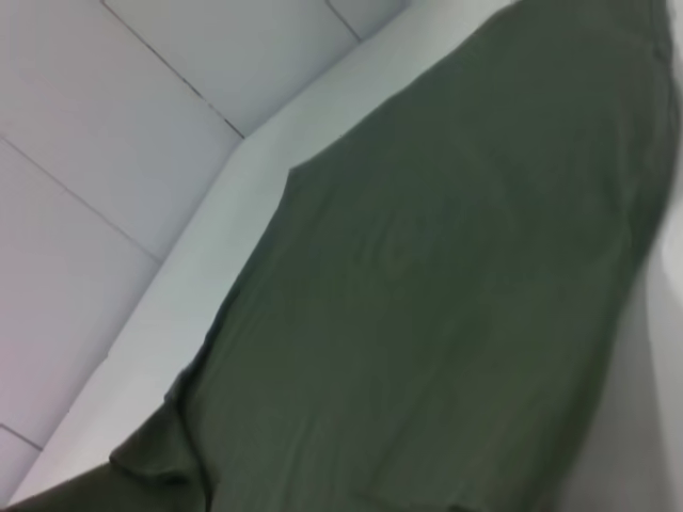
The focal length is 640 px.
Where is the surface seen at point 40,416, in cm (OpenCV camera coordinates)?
(-45.8, 23.6, 97.2)

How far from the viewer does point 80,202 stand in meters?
1.13

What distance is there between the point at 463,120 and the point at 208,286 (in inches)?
17.20

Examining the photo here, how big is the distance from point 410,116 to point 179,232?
0.68 meters

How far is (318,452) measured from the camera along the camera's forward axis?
42.6 cm

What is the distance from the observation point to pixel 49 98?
1.16m

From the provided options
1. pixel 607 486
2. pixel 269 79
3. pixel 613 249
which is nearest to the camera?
pixel 607 486

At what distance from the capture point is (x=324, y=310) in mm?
561

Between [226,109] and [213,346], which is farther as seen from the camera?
[226,109]

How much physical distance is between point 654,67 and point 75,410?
0.87 metres

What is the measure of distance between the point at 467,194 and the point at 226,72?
3.087 ft

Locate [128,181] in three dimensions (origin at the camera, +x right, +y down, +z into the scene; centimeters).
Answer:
(-40.9, -14.3, 121.4)

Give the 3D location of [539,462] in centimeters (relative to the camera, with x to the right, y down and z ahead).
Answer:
(9.2, 9.8, 31.3)

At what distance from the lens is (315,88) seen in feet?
4.01

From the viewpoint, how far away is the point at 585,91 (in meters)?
0.48

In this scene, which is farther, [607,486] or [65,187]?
[65,187]

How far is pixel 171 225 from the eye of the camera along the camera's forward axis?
1.25 meters

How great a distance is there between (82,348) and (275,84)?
62.3 centimetres

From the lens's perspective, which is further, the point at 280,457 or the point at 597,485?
the point at 280,457

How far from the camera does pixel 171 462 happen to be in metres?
0.57

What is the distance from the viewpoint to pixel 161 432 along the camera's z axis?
2.068 feet

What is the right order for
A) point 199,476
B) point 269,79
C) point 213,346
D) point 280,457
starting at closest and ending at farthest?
point 280,457
point 199,476
point 213,346
point 269,79
